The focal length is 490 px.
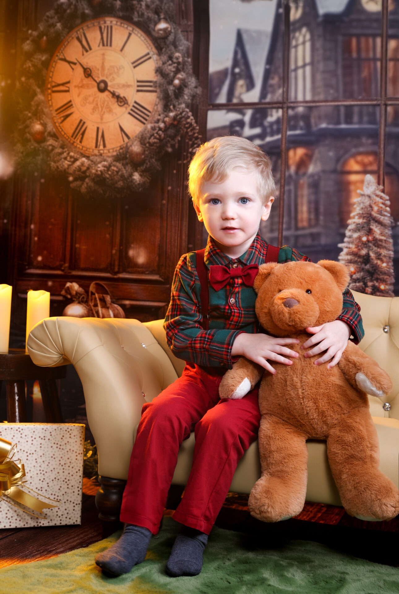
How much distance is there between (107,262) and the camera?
240cm

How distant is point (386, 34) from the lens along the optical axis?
218cm

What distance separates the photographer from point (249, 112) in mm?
2318

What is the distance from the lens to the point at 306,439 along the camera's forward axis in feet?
3.49

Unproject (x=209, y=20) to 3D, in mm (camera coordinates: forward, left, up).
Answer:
(2330, -48, 1316)

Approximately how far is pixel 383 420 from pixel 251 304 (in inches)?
18.8

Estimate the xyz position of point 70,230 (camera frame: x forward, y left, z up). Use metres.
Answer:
(2.44, 0.64, 0.33)

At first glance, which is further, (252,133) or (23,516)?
(252,133)

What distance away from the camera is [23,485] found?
1267 millimetres

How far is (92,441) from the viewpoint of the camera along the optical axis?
2.17 meters

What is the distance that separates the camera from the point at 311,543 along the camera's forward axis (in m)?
1.25

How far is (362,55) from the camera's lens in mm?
2213

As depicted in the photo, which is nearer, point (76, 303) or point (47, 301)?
point (47, 301)

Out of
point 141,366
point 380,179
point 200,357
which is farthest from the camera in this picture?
point 380,179

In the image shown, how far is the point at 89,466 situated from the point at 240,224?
3.90ft

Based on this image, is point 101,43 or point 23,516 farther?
point 101,43

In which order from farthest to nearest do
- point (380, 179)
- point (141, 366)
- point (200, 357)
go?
1. point (380, 179)
2. point (141, 366)
3. point (200, 357)

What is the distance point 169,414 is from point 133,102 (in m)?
1.77

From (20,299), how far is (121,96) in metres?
1.12

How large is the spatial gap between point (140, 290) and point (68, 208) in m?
0.56

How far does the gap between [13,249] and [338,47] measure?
1.84m

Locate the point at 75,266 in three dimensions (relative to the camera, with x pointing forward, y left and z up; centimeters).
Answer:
(243, 62, 15)

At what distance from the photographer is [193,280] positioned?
1.26m
